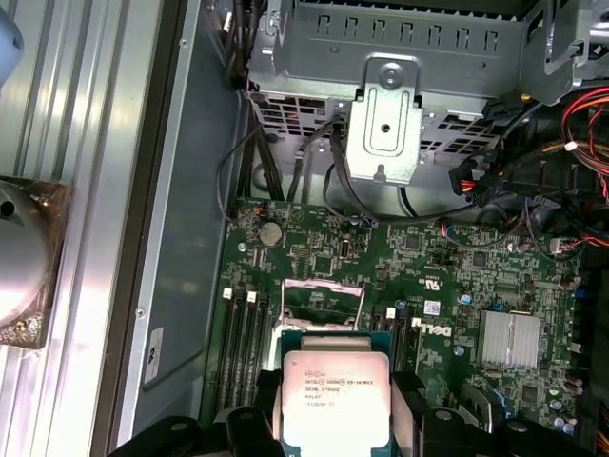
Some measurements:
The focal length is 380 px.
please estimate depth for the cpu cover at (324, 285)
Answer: around 0.318 metres
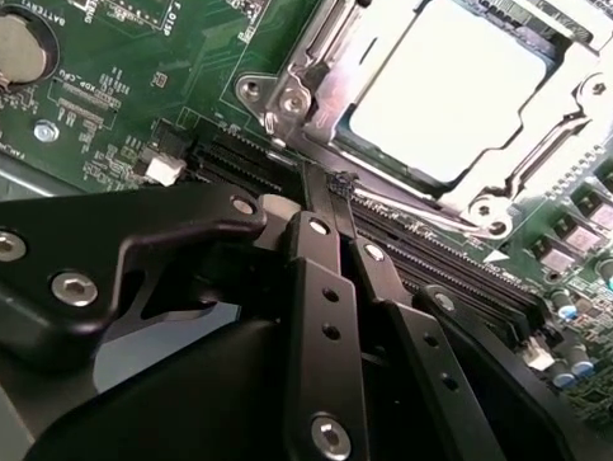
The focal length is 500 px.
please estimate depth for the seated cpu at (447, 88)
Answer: around 0.138 metres
